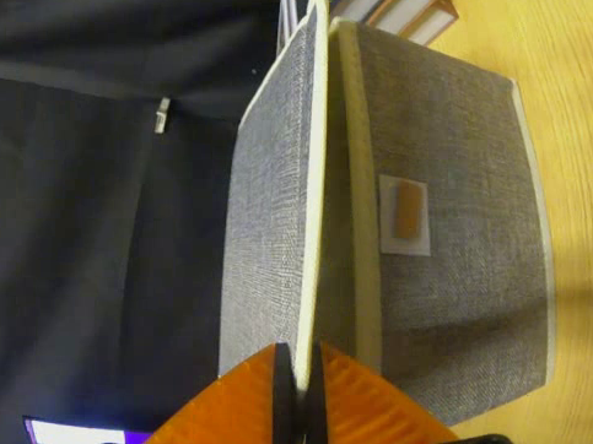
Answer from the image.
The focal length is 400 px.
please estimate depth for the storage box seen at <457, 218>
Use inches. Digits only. 8.3
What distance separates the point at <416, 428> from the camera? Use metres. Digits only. 0.087
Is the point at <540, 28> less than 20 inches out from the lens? Yep.
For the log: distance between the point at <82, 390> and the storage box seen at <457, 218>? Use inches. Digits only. 41.0
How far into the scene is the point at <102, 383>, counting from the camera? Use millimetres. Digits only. 881
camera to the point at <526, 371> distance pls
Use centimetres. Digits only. 21.8
